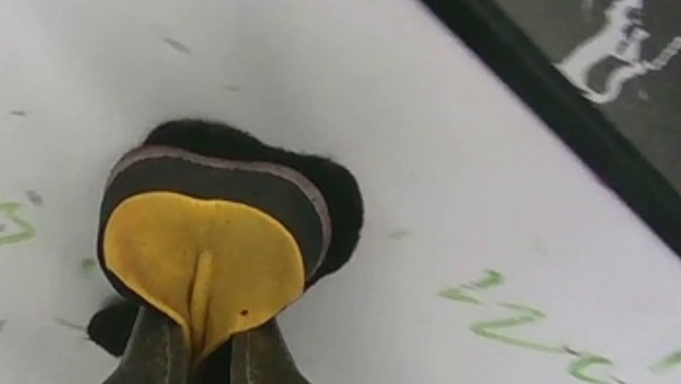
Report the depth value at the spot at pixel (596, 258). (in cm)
About 14.4 cm.
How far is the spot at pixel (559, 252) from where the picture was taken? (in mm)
143 mm.
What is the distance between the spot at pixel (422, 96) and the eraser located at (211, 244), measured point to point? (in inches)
~1.4 in
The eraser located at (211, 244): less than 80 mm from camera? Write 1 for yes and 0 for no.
0
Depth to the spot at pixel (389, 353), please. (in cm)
16.8 cm.
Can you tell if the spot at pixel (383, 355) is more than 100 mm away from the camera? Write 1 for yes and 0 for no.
1
